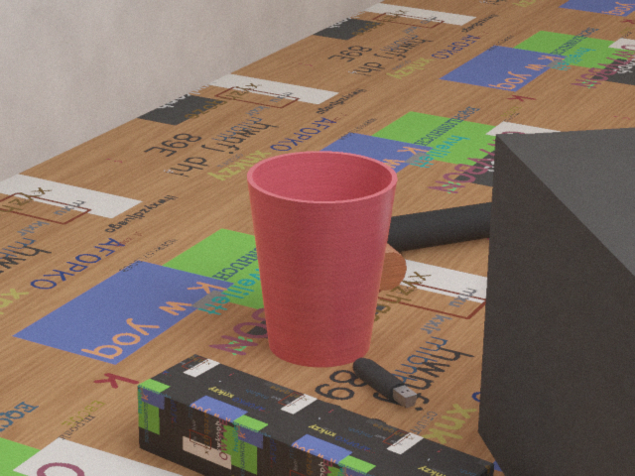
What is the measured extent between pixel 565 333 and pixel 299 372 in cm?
24.1

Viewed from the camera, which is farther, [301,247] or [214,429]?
[301,247]

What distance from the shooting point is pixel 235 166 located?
1.24 m

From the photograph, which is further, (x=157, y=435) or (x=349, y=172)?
(x=349, y=172)

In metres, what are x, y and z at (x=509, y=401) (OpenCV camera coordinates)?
(0.097, 0.082, 0.803)

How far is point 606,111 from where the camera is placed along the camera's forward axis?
4.539 ft

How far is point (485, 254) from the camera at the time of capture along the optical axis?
1.09m

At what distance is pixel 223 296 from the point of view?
1.02 meters

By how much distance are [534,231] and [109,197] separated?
0.50 m

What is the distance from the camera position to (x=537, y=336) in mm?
755

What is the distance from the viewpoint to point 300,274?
0.90 meters

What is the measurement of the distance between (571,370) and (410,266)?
360 mm

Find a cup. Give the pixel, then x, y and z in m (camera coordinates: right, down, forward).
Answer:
(320, 251), at (0.002, 0.007, 0.890)

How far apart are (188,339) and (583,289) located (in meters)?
0.33

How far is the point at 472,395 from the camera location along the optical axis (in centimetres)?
89.9

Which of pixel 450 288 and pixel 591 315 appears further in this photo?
pixel 450 288

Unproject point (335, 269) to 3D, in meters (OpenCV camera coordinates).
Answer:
(0.010, 0.018, 0.897)

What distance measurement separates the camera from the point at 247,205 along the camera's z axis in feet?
3.82
